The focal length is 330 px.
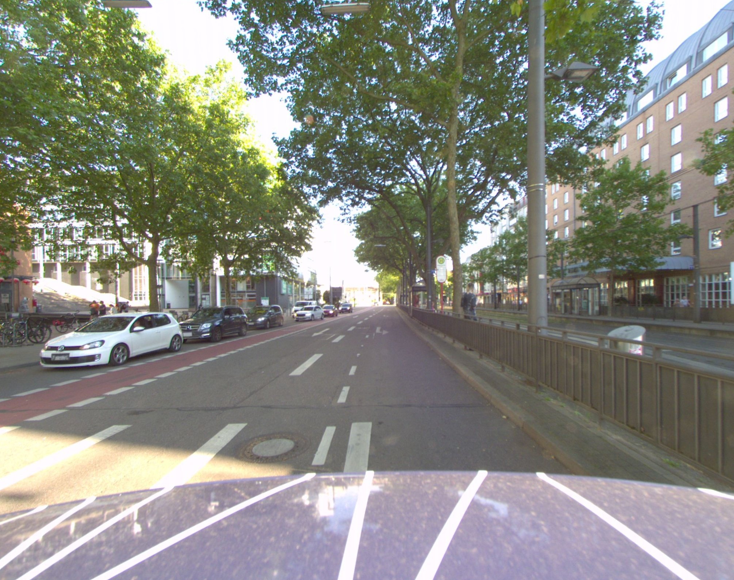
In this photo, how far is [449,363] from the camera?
319 inches

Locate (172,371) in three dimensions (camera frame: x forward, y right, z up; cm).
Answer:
(876, -515, -216)

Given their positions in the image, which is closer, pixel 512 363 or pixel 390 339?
pixel 512 363

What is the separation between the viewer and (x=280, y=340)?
15658mm

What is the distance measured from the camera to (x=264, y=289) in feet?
195

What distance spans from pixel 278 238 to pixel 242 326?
13.5 m

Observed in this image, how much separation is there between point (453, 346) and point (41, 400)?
983 centimetres

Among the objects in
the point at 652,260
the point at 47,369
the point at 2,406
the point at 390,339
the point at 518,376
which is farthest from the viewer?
the point at 652,260

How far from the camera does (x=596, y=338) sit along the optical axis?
47.1 ft

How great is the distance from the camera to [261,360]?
10.1 m

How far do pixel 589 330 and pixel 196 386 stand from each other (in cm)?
1910

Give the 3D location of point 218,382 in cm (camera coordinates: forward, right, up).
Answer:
(734, -331, -206)

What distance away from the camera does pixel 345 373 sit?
7.85 meters

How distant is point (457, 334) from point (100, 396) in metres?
8.61

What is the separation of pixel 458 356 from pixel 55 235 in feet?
77.6

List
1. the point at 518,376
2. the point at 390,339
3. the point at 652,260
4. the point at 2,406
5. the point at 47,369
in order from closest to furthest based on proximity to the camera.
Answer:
the point at 518,376 < the point at 2,406 < the point at 47,369 < the point at 390,339 < the point at 652,260

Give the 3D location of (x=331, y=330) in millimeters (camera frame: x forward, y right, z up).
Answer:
(20082, -2164, -2494)

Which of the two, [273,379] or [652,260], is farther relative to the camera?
[652,260]

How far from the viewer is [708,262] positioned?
29880mm

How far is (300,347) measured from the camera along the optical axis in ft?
42.2

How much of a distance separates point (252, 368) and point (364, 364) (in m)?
3.00

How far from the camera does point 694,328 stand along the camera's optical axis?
14.9 m

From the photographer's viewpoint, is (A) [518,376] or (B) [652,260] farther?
(B) [652,260]
